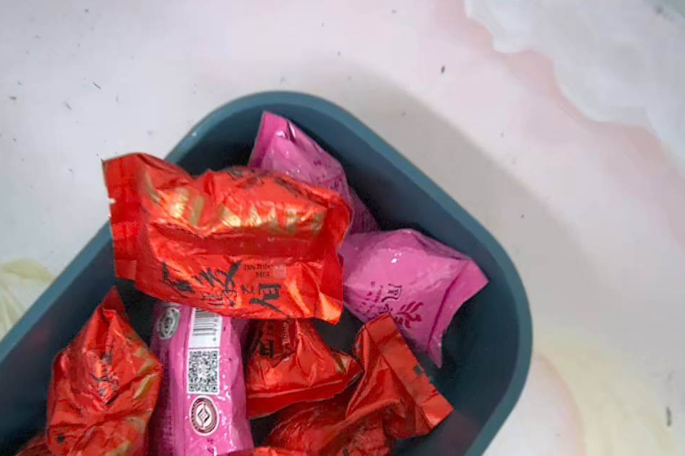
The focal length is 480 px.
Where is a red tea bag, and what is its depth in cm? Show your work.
Position in the image: (226, 241)
Endpoints: (111, 225), (338, 256)
Size in pixels = sqrt((338 - 111)**2 + (256 - 225)**2) = 229 px
Physical size ~ 8.9 cm
Distance = focal length * physical size / size in pixels = 480 * 8.9 / 229 = 18.7 cm
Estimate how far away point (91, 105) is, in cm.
27.0
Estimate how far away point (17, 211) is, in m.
0.259
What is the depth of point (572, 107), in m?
0.285
